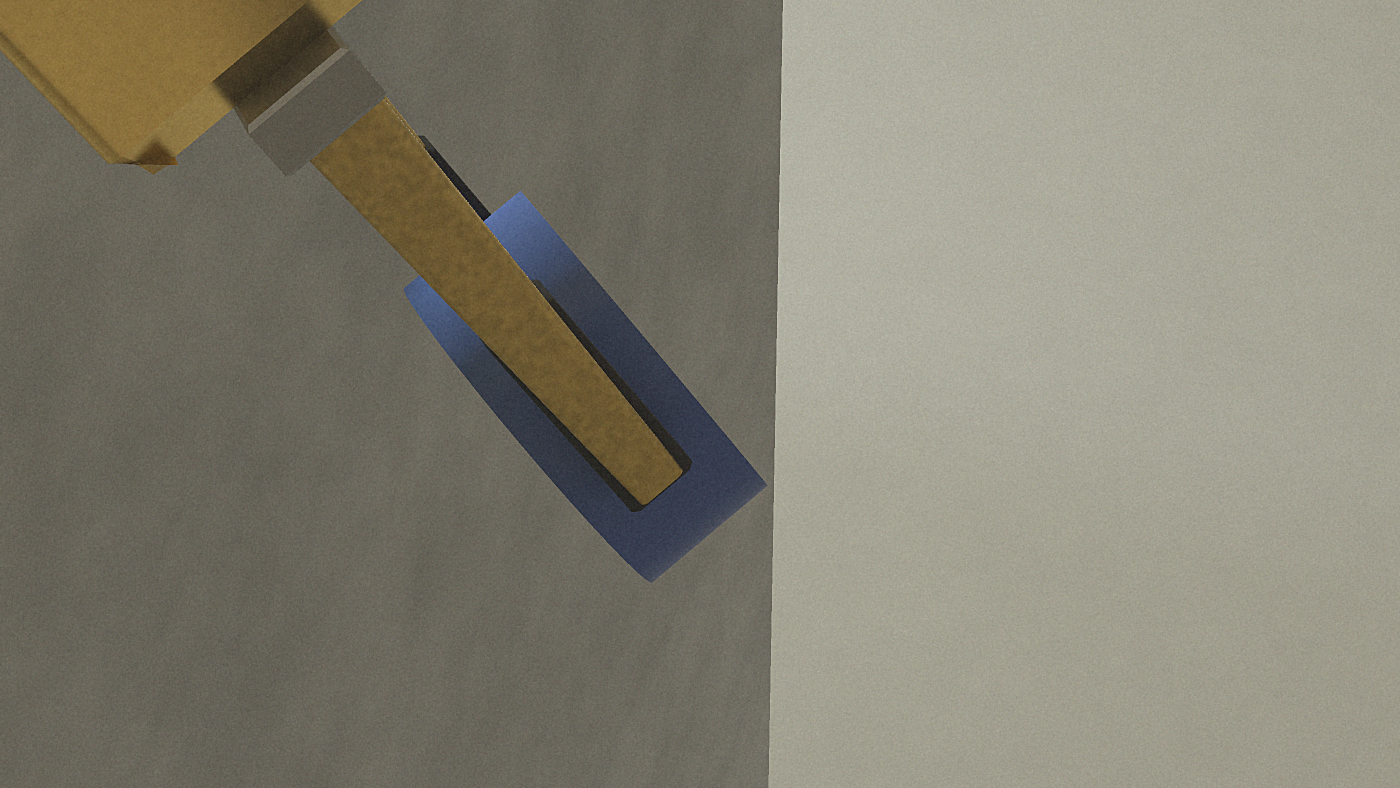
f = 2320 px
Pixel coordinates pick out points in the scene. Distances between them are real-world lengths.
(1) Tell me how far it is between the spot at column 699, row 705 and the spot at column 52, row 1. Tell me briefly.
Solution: Somewhere around 84.2 centimetres.
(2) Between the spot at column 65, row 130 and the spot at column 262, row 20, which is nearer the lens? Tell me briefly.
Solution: The spot at column 262, row 20, it seems.
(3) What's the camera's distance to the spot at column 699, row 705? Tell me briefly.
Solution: 101.5 centimetres.
